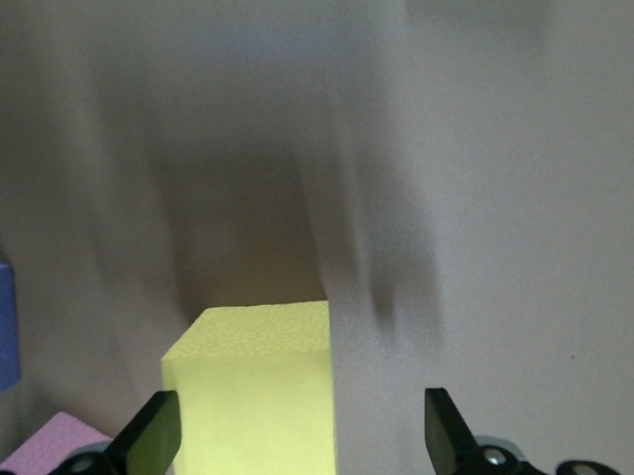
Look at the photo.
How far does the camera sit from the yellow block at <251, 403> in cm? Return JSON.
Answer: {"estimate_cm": 14.0}
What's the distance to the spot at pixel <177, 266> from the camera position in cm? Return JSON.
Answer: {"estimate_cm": 19.6}
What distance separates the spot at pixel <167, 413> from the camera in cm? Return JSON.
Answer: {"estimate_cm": 14.0}
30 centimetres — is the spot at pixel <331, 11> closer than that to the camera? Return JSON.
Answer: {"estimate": true}
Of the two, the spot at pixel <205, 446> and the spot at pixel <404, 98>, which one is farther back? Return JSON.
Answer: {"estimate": "spot at pixel <404, 98>"}
